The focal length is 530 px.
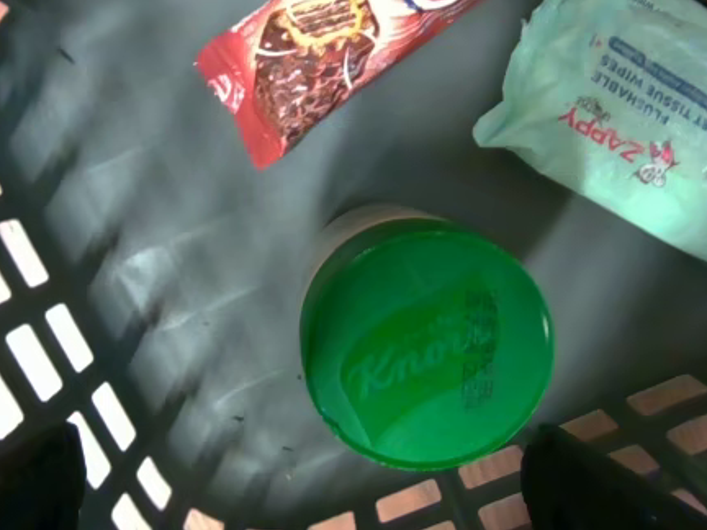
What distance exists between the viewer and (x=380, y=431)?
0.473 feet

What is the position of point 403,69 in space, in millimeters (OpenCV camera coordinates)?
(19, -75, 207)

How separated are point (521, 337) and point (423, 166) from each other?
3.69 inches

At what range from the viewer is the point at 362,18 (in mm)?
184

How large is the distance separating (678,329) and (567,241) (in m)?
0.059

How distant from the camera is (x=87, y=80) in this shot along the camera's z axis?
0.196 metres

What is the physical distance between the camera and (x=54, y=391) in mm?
171

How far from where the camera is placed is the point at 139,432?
0.208m

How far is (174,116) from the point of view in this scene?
0.662ft

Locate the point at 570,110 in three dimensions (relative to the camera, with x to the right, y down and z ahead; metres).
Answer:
(0.074, -0.054, 0.192)

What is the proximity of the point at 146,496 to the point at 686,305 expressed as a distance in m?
0.228

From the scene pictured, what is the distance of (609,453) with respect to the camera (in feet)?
0.664

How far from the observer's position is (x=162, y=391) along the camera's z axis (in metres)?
0.221

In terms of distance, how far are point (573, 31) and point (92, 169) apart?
0.185 m

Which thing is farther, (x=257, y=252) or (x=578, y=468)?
(x=257, y=252)

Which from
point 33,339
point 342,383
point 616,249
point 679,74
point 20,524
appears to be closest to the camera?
point 20,524

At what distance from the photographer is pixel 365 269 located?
0.448ft

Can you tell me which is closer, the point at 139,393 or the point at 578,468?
the point at 578,468

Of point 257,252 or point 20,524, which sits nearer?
point 20,524

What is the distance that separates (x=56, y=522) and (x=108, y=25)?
0.584 feet

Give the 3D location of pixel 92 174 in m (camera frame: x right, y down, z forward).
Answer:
(-0.104, -0.036, 0.203)

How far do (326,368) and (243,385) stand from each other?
0.099 metres

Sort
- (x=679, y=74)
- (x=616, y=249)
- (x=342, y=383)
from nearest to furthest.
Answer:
(x=342, y=383) < (x=679, y=74) < (x=616, y=249)
